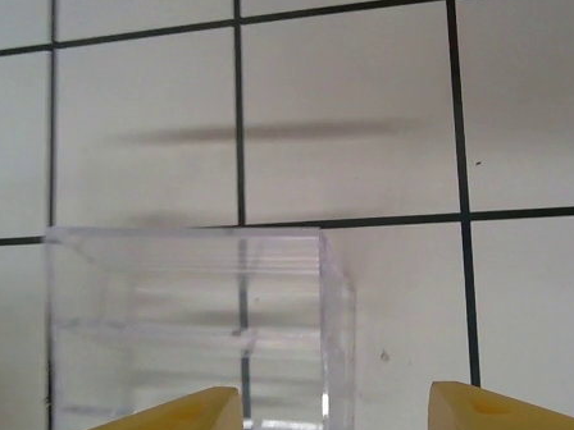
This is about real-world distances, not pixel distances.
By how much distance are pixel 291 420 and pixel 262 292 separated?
0.057m

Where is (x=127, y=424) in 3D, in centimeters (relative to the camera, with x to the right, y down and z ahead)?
(-2.4, 3.1, 7.7)

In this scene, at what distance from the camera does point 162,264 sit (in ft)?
0.796

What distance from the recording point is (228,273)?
234 mm

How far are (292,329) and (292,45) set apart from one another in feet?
0.430

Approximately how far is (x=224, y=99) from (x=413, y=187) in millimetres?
98

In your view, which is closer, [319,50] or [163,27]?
[319,50]

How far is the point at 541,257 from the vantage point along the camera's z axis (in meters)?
0.203

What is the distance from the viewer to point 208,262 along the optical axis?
23.7 centimetres

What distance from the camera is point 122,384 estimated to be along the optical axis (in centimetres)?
24.1

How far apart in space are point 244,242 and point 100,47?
0.423 feet

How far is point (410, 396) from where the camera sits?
21.0cm

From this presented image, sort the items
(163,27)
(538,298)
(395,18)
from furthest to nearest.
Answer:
(163,27)
(395,18)
(538,298)

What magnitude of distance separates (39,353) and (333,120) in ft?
0.598

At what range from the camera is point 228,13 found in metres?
0.248

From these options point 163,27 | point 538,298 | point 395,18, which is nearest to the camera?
point 538,298

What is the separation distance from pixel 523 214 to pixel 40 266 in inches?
9.02

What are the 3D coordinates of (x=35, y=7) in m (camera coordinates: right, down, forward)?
(-0.131, -0.109, 0.275)

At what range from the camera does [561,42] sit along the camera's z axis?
0.209 m

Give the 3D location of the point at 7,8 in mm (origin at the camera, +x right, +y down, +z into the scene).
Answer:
(-148, -110, 279)

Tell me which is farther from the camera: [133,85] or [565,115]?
[133,85]

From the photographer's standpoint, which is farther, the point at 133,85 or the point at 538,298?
the point at 133,85

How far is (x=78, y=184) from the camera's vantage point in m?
0.258
